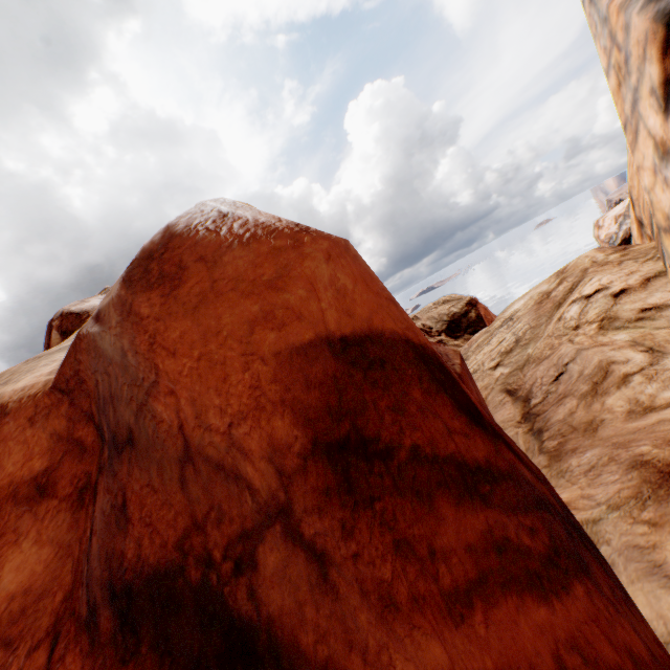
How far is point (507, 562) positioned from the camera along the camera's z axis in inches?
50.6

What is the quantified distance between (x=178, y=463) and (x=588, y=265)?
16.7 m

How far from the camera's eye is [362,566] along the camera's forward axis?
4.23ft

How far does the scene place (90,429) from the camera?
343 centimetres

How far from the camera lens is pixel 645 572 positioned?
14.1 ft

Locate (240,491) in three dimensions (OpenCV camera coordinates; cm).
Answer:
(-48, 80, 170)

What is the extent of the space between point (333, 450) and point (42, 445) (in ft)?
13.0

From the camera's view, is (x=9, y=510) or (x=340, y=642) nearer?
(x=340, y=642)

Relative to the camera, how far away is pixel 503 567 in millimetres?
1269

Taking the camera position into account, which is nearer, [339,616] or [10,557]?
[339,616]

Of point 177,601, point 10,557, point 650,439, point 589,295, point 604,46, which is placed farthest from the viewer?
point 589,295

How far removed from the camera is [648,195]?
673cm

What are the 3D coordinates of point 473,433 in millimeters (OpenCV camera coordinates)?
(668, 477, 1614)

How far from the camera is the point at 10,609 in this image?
3.23 m

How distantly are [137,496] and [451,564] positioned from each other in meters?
2.06

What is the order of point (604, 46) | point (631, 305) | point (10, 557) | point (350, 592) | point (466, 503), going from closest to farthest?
point (350, 592) < point (466, 503) < point (10, 557) < point (604, 46) < point (631, 305)

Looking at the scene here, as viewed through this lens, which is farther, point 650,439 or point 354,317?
point 650,439

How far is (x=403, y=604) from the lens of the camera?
1.19 m

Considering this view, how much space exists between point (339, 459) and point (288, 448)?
25 centimetres

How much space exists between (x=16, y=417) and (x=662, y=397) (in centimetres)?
1067

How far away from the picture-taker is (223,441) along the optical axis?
71.0 inches

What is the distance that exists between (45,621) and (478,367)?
16091 mm

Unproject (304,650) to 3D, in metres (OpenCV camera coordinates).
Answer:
(-0.13, 1.29, 1.37)
